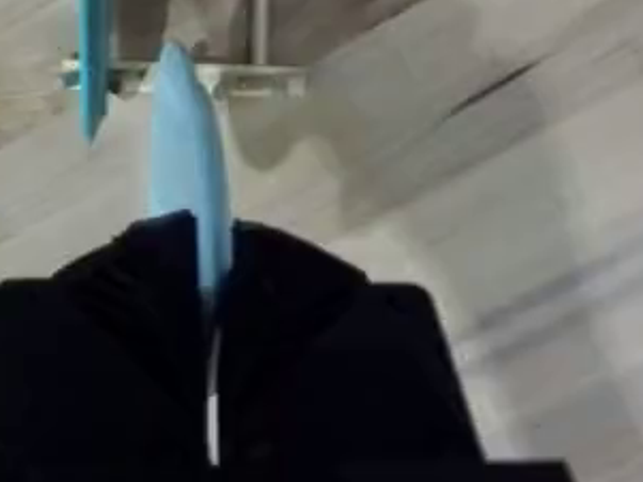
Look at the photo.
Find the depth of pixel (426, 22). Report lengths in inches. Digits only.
15.9
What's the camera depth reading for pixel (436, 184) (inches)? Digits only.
17.0
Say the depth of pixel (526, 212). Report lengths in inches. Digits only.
17.3
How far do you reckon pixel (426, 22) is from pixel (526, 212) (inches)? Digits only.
4.6
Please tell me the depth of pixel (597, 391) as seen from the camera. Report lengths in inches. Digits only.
18.7
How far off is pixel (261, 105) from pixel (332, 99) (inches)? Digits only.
1.5
